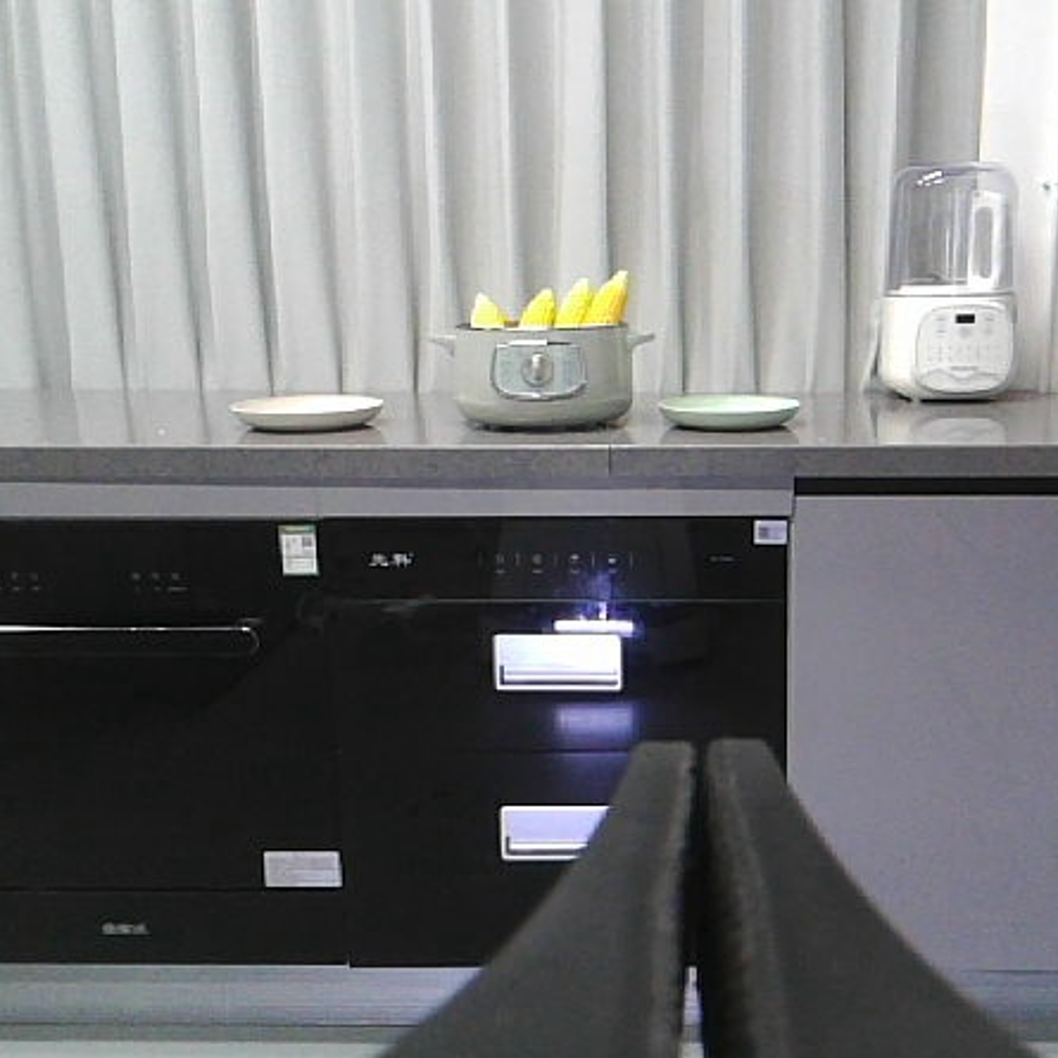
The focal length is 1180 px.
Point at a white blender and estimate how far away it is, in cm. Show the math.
Location: (949, 298)
Edge pixels: (946, 165), (946, 398)
Size in pixels = 398 - 165 = 233 px
Real size ≈ 36.9 cm
Distance = focal length · real size / size in pixels = 1180 · 36.9 / 233 = 186.9 cm
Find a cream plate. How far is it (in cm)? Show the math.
Location: (721, 414)
Edge pixels: (662, 412), (795, 412)
Size in pixels = 795 - 662 = 133 px
Real size ≈ 18.0 cm
Distance = focal length · real size / size in pixels = 1180 · 18.0 / 133 = 159.7 cm
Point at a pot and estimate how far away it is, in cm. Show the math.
Location: (517, 379)
Edge pixels: (453, 377), (631, 375)
Size in pixels = √((631 - 453)² + (377 - 375)²) = 178 px
Real size ≈ 23.8 cm
Distance = focal length · real size / size in pixels = 1180 · 23.8 / 178 = 157.8 cm
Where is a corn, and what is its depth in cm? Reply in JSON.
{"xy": [605, 310], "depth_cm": 163.2}
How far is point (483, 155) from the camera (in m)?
2.001
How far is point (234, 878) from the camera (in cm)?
159.3
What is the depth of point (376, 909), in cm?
160.7
